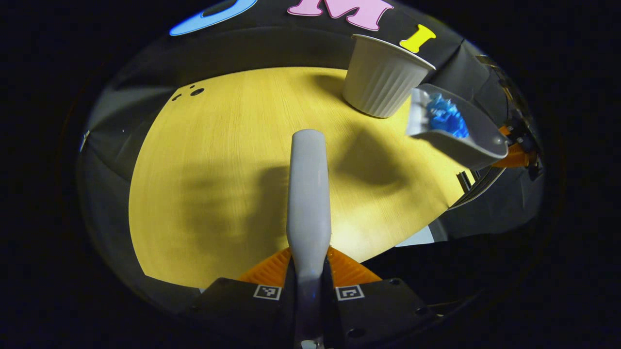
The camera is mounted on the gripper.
- Estimate the distance that separates the bin at x=383, y=77 and the grey broom at x=307, y=194.
- 36.8 centimetres
- Judge whether the spot at x=241, y=217 lies more than 10 centimetres away from the camera.
- yes
- Between the yellow desktop at x=218, y=160 and the spot at x=348, y=277, what's the distance?
- 30.6 centimetres
